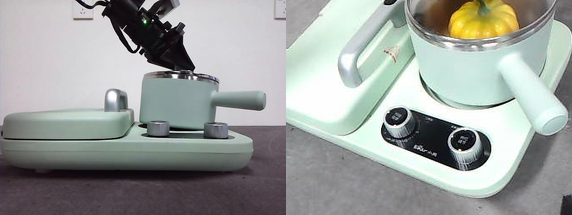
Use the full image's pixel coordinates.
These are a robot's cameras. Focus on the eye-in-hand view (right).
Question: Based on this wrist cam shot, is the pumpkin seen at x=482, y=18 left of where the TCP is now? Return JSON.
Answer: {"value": false}

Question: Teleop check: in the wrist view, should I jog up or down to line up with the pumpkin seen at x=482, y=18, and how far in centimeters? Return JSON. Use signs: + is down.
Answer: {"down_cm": -2.3}

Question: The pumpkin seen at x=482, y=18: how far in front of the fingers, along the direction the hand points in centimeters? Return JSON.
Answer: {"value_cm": 33.1}

